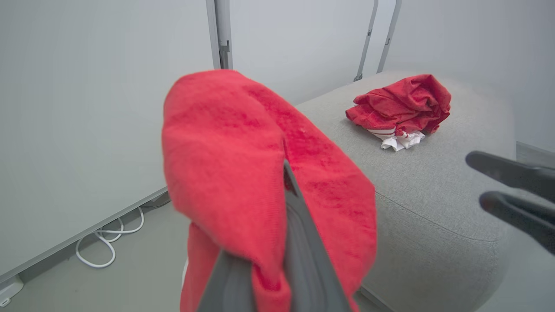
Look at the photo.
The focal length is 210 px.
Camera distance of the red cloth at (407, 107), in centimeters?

About 39.7 cm.

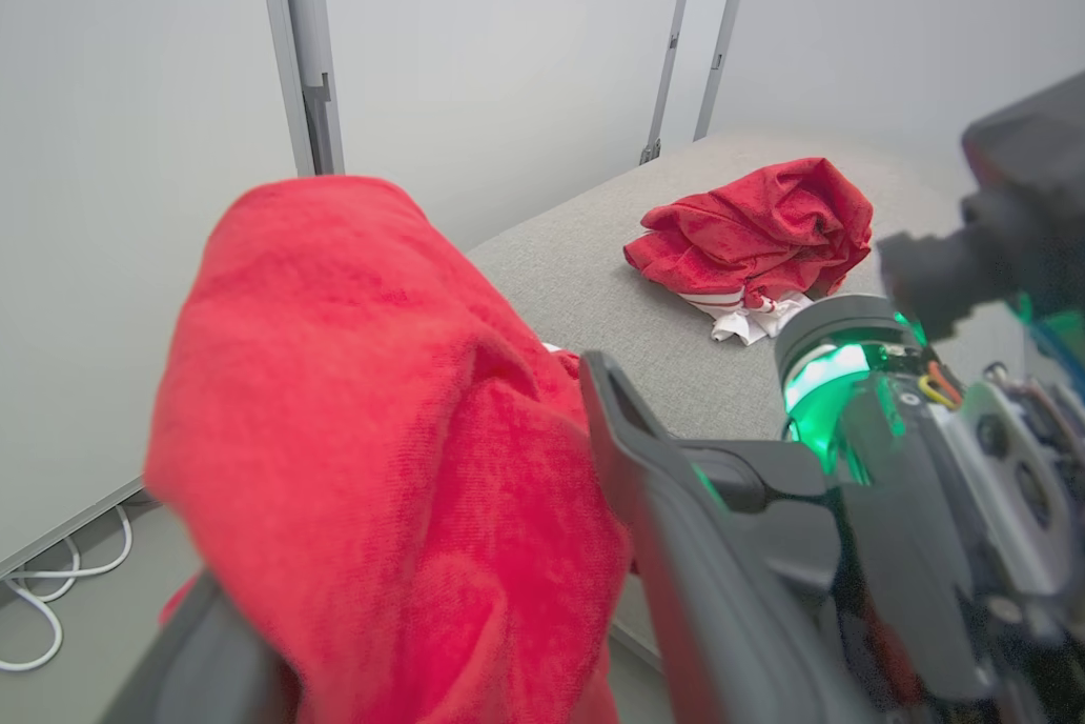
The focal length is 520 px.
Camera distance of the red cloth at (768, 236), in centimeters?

About 39.8 cm.

